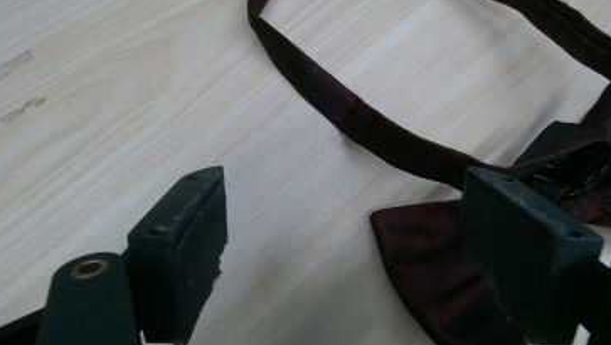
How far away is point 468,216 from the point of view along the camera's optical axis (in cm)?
8.8

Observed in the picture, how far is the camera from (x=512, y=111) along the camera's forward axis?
14.6cm

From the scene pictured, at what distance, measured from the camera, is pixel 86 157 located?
14.3 cm

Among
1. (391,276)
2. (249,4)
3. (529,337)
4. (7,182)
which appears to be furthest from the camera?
(249,4)

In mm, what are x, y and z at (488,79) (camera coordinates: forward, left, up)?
(152, -78, 39)

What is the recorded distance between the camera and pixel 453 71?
0.15 m

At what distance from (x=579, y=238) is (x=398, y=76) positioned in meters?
0.11

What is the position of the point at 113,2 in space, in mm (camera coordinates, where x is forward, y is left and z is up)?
(173, 91, 81)

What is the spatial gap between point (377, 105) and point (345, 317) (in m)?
0.08

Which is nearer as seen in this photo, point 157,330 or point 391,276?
point 157,330

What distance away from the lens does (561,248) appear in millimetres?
62

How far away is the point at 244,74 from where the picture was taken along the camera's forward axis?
0.16m

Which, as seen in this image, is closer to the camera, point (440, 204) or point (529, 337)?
point (529, 337)

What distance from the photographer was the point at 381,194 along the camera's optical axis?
0.440 ft

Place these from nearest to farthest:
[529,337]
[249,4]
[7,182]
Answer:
[529,337] → [7,182] → [249,4]

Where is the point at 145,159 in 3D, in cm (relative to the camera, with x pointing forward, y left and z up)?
(14.2, 6.2, 0.5)

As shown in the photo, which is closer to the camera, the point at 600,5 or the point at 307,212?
the point at 307,212

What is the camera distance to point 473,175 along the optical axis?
0.09 meters

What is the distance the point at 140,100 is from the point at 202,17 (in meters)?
0.05

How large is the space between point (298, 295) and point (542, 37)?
0.15 m

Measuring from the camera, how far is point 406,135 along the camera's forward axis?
0.442ft

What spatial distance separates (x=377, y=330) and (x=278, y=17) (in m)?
0.14

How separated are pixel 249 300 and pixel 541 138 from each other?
10.0cm
